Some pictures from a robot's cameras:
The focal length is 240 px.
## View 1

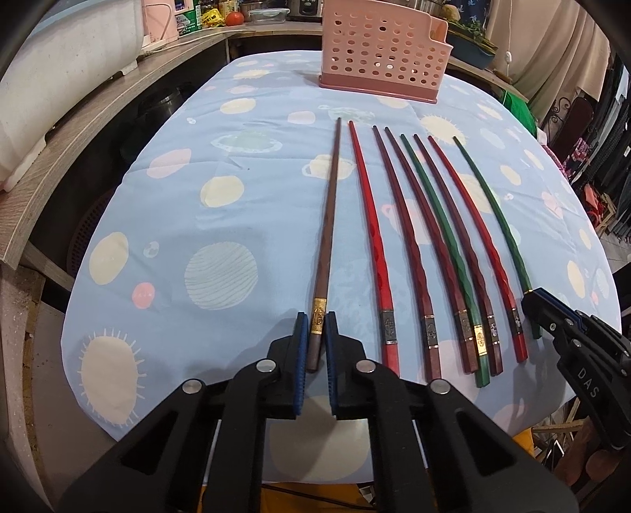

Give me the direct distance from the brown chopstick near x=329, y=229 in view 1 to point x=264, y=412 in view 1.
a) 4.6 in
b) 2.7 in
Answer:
a) 4.6 in
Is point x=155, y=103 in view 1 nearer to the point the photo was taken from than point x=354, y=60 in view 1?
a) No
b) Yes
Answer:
a) No
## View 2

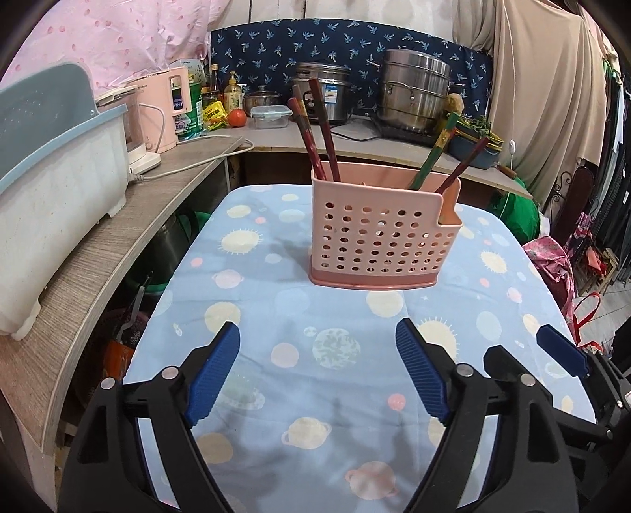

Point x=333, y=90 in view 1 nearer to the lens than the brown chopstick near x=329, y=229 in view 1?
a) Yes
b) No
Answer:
b) No
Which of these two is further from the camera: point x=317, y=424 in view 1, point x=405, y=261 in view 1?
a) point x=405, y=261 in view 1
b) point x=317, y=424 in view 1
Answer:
a) point x=405, y=261 in view 1
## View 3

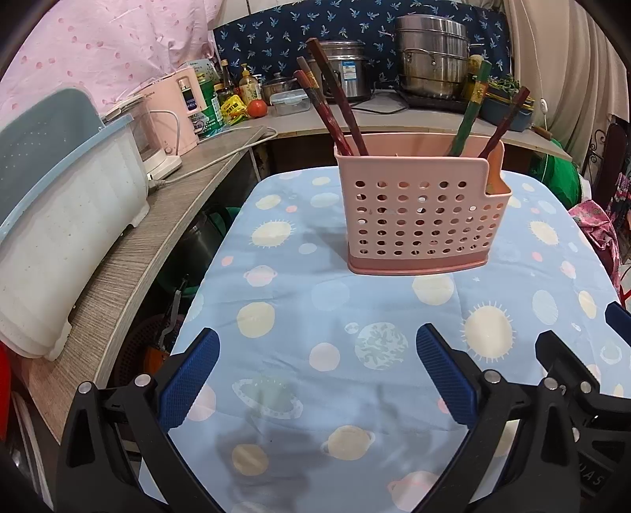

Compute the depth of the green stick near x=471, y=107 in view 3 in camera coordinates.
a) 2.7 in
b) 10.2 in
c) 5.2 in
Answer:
c) 5.2 in
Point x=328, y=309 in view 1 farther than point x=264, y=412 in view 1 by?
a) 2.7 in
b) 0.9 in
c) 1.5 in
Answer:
a) 2.7 in
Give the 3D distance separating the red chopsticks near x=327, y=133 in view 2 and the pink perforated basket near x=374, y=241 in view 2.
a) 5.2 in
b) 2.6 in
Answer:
a) 5.2 in
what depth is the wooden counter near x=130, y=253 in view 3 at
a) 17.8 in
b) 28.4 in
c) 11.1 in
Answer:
c) 11.1 in
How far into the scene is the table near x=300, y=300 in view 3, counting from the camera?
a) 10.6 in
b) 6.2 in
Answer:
a) 10.6 in
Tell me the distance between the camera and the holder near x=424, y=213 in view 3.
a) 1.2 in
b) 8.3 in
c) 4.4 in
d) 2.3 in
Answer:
b) 8.3 in
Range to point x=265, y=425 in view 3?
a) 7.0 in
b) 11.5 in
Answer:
a) 7.0 in
